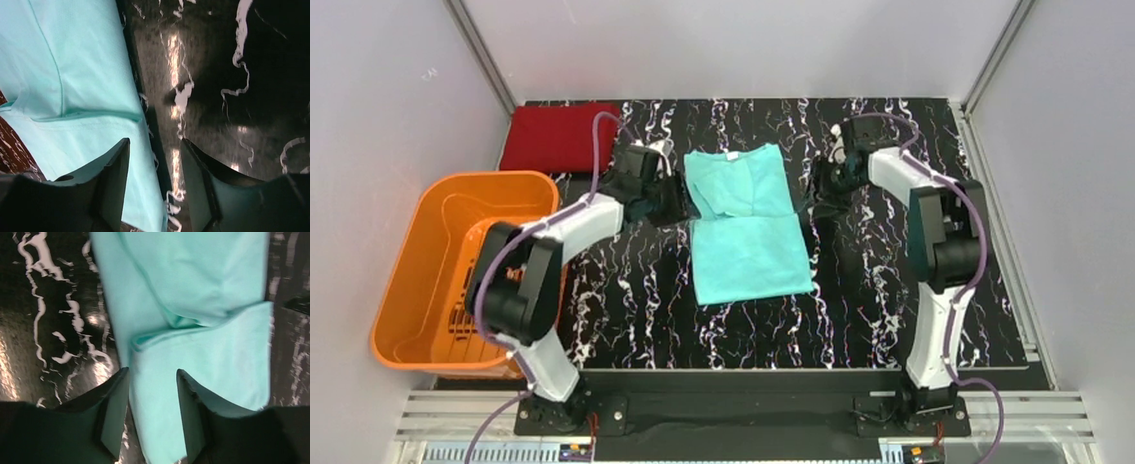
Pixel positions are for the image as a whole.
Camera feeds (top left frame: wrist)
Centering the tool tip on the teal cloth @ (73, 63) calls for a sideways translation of 7.6 centimeters to the left.
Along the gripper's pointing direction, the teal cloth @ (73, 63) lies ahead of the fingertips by 7.1 centimeters.
